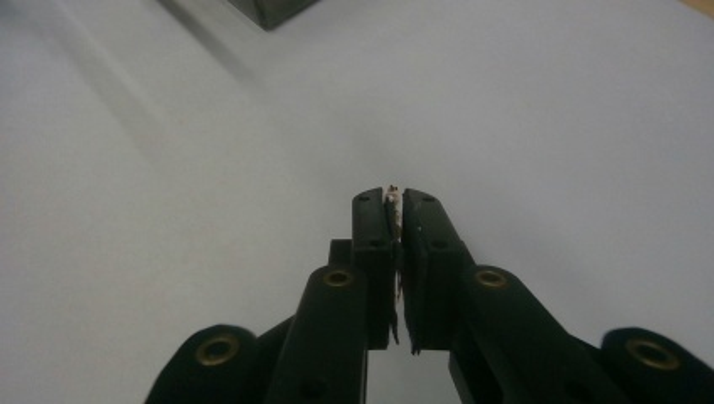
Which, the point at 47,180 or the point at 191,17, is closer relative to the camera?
the point at 47,180

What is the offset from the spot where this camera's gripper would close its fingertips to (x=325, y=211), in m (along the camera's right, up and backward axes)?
(-0.025, 0.002, -0.077)

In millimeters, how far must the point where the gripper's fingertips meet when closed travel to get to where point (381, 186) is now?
85

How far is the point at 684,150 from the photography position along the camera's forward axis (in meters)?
0.205

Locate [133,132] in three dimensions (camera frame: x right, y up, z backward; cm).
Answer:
(-12.8, 4.0, -21.0)

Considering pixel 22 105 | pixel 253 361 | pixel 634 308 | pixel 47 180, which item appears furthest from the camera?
pixel 22 105

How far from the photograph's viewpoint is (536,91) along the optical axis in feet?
0.729

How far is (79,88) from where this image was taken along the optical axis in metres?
0.224

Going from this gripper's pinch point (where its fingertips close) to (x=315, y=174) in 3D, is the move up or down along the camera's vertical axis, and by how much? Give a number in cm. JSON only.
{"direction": "up", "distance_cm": 2.1}

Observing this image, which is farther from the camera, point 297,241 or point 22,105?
point 22,105

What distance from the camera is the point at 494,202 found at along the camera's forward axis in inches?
7.55

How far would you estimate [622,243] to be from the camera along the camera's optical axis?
0.599ft

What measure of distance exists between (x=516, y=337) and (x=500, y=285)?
1.4 centimetres

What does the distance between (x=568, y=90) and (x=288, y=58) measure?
6.89 inches

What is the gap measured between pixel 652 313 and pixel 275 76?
236mm

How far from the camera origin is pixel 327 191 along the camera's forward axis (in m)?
0.195

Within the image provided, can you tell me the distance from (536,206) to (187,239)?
0.590 ft

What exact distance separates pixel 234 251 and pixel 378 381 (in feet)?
0.296

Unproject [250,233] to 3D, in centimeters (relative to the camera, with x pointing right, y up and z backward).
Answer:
(-5.4, -1.6, -18.5)

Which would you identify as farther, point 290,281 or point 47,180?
point 47,180

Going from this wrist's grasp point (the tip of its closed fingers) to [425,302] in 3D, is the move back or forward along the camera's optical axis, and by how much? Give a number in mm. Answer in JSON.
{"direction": "back", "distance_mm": 38}

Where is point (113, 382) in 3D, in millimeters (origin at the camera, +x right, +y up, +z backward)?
(-105, -78, -156)

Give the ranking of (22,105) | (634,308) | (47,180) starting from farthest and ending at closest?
(22,105) > (47,180) > (634,308)

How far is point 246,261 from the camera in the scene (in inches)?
7.03

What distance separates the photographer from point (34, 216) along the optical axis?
188 millimetres

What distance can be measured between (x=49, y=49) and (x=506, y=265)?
30.8 cm

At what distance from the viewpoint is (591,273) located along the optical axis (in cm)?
17.6
